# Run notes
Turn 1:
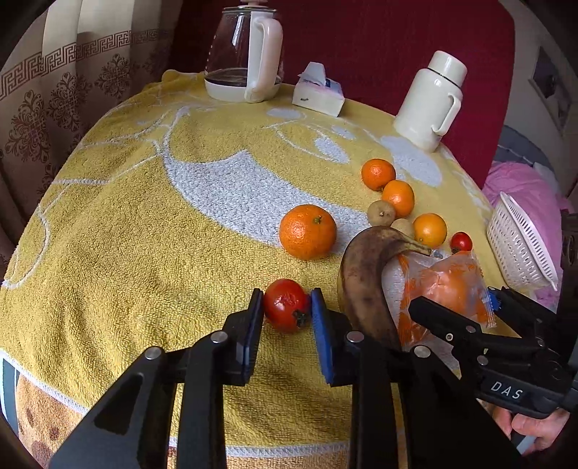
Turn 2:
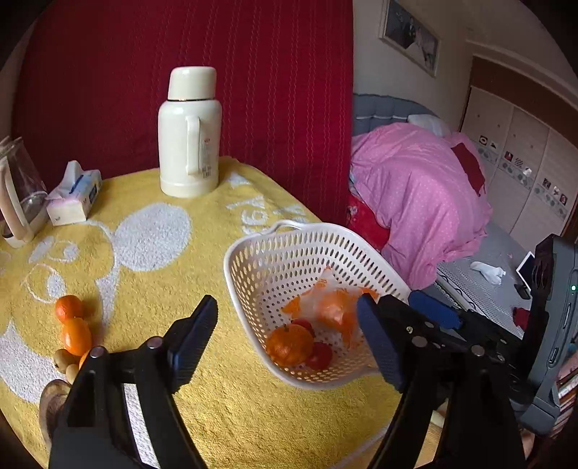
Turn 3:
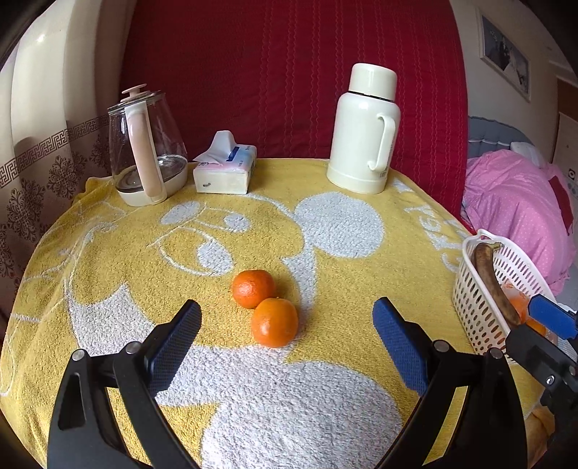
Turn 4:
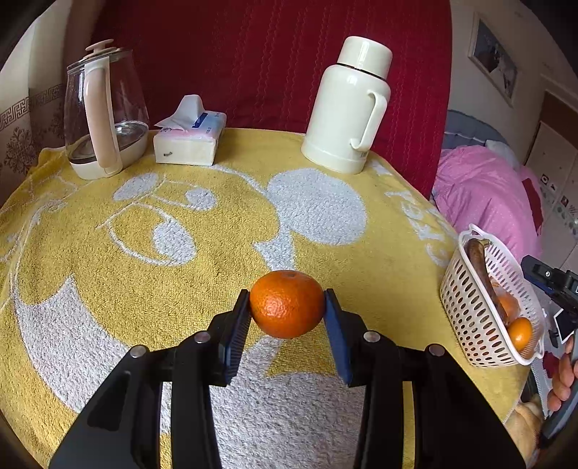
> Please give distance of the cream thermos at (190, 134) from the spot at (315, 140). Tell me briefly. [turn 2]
Approximately 847 millimetres.
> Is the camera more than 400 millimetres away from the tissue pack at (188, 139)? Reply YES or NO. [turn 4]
NO
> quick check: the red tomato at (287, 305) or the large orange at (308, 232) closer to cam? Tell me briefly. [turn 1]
The red tomato is closer.
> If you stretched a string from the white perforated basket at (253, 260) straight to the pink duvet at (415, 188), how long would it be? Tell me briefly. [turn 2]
980 millimetres or so.
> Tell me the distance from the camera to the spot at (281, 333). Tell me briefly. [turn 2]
About 180 millimetres.
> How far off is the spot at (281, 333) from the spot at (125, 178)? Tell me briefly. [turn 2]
I'd say 467 millimetres.
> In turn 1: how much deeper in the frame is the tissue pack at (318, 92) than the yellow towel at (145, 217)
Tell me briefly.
Roughly 184 millimetres farther from the camera.
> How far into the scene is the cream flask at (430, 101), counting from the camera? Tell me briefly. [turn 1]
327 millimetres, roughly.
